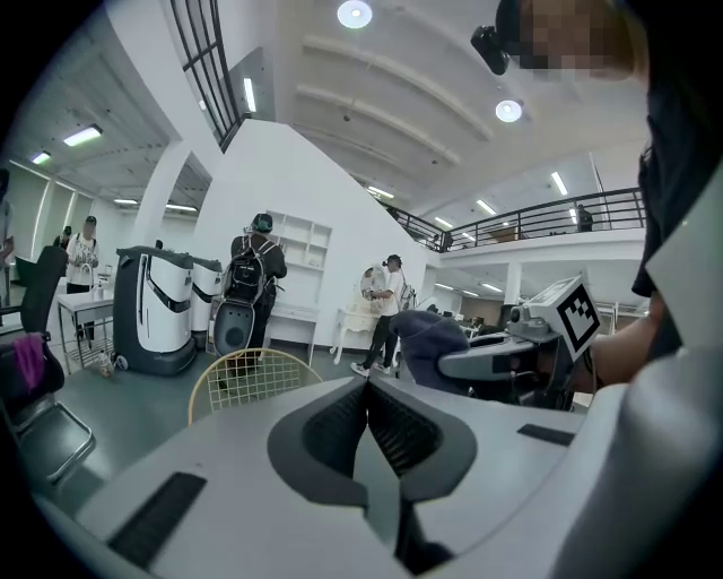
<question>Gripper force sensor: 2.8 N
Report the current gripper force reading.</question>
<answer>2.8 N</answer>
<question>Compare the depth of the surface at x=488, y=155 and the surface at x=209, y=276; which is closer to the camera?</question>
<answer>The surface at x=209, y=276</answer>
<question>distance camera the surface at x=280, y=140
In metres, please.</question>
<answer>2.14 meters</answer>
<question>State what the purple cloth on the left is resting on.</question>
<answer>The purple cloth is draped on a black chair with a metal frame.</answer>
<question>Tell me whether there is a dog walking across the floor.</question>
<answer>No, there isn't.</answer>
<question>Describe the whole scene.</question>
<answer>This is a wide fisheye view of a large, bright indoor space with white walls, a high ceiling and an upper level behind black railings. Several people wearing caps or headgear stand around the room, some with backpacks, near white furniture and a pair of tall black-and-white machines. In the foreground are dark gripper jaws and the strung head of a racket.</answer>
<question>How far from the camera would you say the cloth at x=428, y=338 is, in metres?</question>
<answer>0.19 meters</answer>
